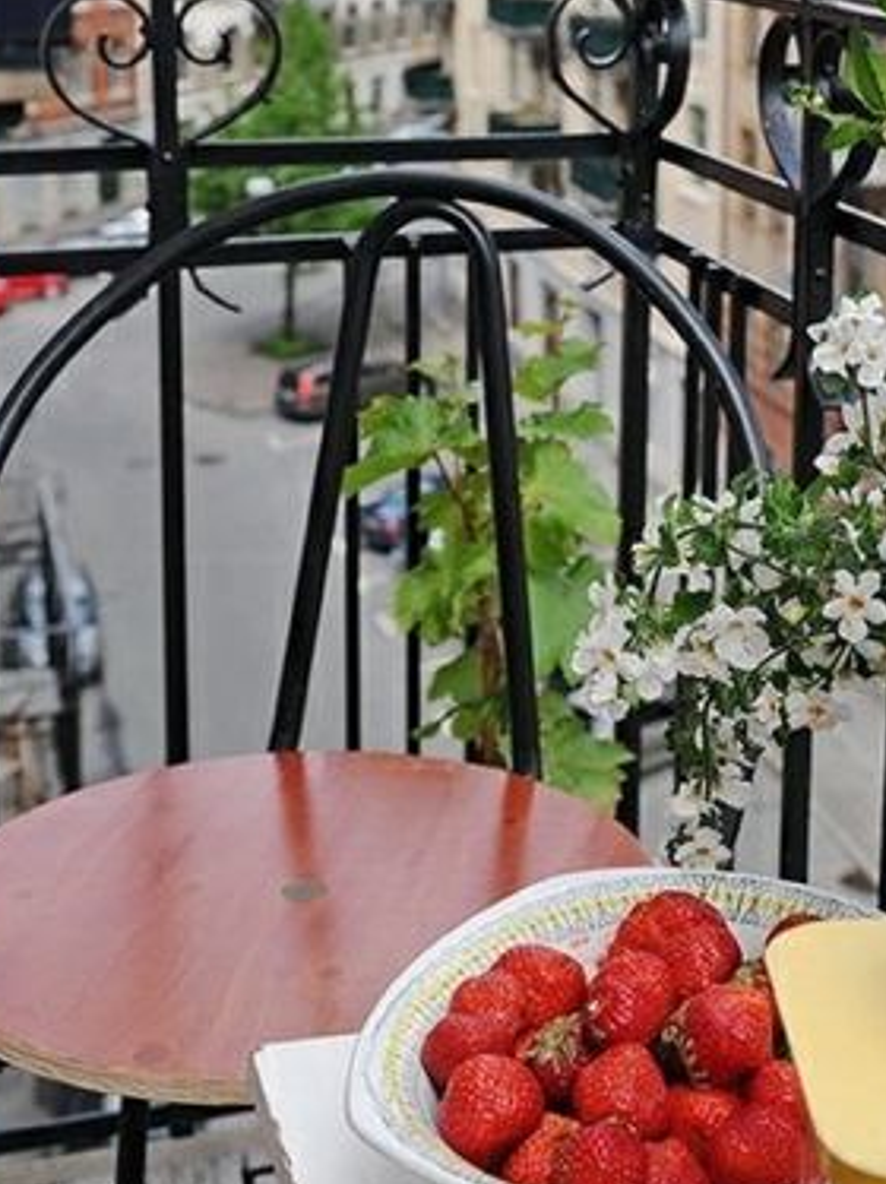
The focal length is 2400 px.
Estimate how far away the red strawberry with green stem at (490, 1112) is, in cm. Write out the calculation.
Endpoints: (526, 1065), (449, 1148)
Physical size ≈ 3.8 cm
Size in pixels = √((526 - 449)² + (1148 - 1065)²) = 113 px
Distance = focal length × physical size / size in pixels = 2400 × 3.8 / 113 = 80.7 cm
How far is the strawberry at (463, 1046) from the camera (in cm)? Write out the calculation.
Endpoints: (422, 1070), (503, 1019)
Physical size ≈ 3.3 cm
Size in pixels = √((503 - 422)² + (1070 - 1019)²) = 96 px
Distance = focal length × physical size / size in pixels = 2400 × 3.3 / 96 = 82.5 cm
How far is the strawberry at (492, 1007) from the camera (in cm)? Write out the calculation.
Endpoints: (461, 983), (524, 1032)
Physical size ≈ 2.8 cm
Size in pixels = √((524 - 461)² + (1032 - 983)²) = 80 px
Distance = focal length × physical size / size in pixels = 2400 × 2.8 / 80 = 84.0 cm
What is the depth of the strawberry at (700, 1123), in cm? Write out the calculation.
Endpoints: (670, 1104), (739, 1104)
Physical size ≈ 2.3 cm
Size in pixels = 739 - 670 = 69 px
Distance = focal length × physical size / size in pixels = 2400 × 2.3 / 69 = 80.0 cm
